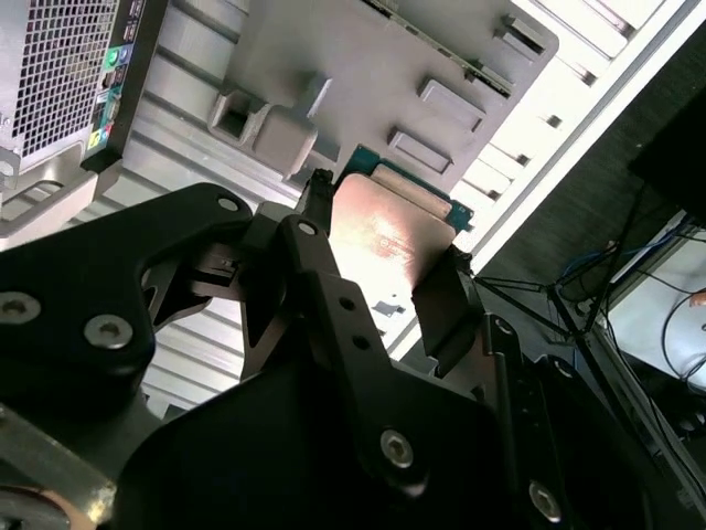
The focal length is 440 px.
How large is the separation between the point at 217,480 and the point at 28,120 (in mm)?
285

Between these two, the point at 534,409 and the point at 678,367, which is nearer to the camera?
the point at 534,409

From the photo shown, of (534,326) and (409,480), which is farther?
(534,326)

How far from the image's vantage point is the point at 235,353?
0.532 meters

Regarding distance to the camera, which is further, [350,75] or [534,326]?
[534,326]

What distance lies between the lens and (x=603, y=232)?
4.389 ft

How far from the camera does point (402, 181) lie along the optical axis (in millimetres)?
138

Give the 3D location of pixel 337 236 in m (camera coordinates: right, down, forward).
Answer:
(-0.005, -0.009, 0.145)

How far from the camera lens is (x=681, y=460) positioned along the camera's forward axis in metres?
0.977

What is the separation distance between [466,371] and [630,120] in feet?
4.347

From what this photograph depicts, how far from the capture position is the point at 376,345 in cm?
7.9

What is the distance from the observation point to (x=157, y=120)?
384 mm

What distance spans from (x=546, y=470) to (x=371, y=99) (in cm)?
33.4

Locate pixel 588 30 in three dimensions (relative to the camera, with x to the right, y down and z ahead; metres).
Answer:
(0.182, -0.178, 0.331)

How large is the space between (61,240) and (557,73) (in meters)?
0.379

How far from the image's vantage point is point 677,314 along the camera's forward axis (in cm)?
132.2

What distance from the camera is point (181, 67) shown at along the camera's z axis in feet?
1.178

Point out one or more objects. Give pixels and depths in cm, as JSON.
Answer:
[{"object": "cpu", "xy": [387, 237], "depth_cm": 14.6}]
